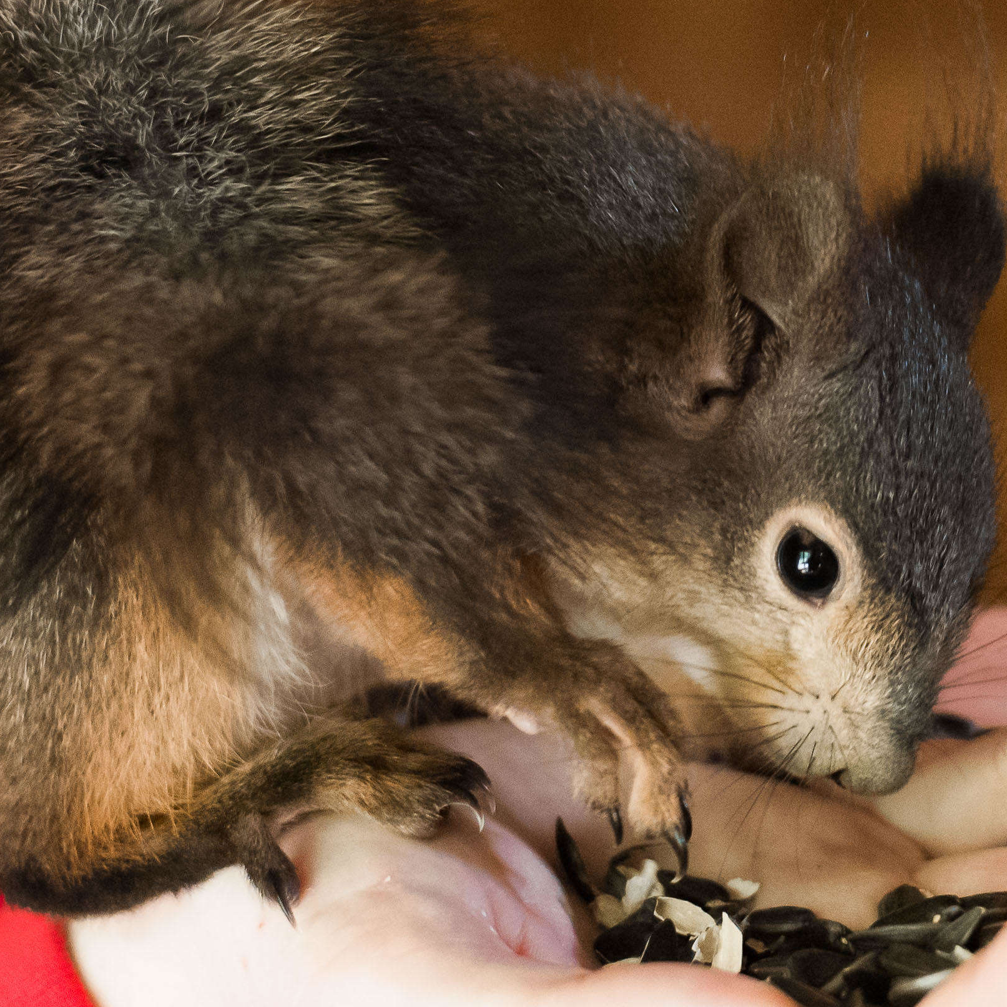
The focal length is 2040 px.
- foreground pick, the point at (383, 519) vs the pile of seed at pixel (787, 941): The point at (383, 519)
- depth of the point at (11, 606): 9.3 inches
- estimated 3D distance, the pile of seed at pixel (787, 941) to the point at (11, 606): 4.1 inches
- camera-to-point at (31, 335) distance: 9.0 inches
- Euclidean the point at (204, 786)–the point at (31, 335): 2.4 inches
